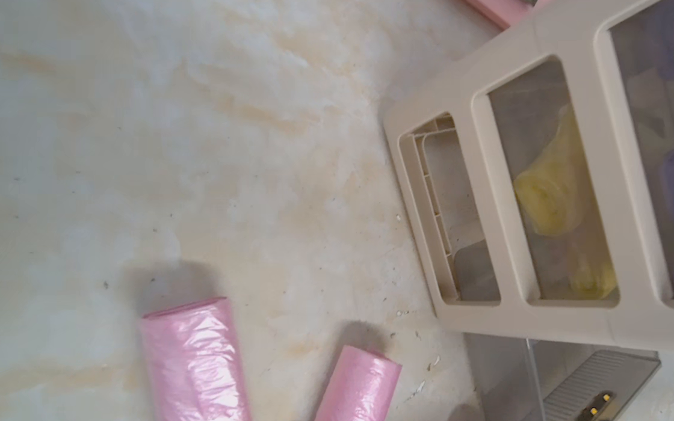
Let me know how far beyond the spot at pixel (617, 47) the spot at pixel (44, 73) sits along the viewing direction.

~72 mm

How much distance separates the camera from the spot at pixel (605, 342)?

~169 mm

Give me the direct distance from the spot at pixel (44, 73) to the spot at pixel (267, 198).

~108 mm

